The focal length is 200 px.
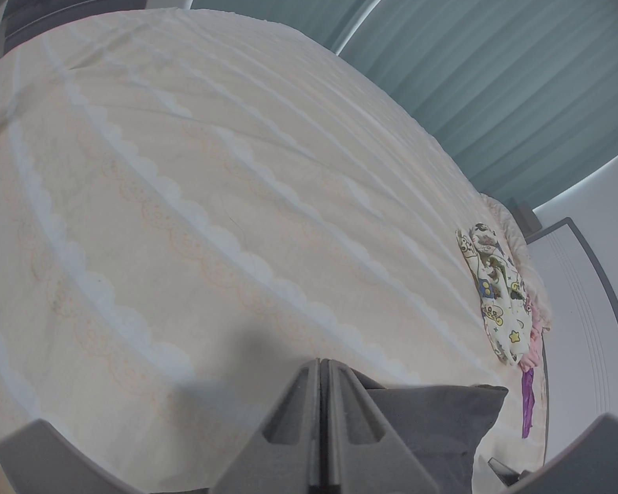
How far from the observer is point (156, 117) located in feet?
0.48

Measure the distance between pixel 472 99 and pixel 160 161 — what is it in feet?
5.24

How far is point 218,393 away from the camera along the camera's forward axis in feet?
0.29

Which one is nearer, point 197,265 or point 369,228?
point 197,265

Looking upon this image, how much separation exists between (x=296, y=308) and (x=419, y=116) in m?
1.53

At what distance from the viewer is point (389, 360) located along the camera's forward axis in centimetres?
15.0

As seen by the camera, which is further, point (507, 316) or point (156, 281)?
point (507, 316)

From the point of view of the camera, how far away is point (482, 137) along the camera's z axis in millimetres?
991

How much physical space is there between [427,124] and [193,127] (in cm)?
149.7

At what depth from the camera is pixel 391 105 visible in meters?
0.73

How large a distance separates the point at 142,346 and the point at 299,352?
9.2cm

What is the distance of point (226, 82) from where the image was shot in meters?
0.23

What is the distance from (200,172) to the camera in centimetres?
14.8

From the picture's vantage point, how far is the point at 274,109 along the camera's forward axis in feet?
0.80

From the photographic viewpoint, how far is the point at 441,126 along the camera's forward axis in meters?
1.09

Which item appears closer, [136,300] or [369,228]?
[136,300]

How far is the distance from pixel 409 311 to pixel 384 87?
1511mm

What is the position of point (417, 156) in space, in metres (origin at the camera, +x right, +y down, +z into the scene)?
(0.287, -0.248, 0.484)

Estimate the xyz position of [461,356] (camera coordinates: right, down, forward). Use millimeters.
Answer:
(198, 141, 201)

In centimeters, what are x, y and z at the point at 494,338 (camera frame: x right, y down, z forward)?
(32.4, 15.7, 25.2)

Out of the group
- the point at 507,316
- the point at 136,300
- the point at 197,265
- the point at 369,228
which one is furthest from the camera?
the point at 507,316

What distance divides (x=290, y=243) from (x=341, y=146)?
19.5cm

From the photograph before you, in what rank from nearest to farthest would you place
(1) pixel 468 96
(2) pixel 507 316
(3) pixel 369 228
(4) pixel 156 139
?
(4) pixel 156 139 → (3) pixel 369 228 → (2) pixel 507 316 → (1) pixel 468 96
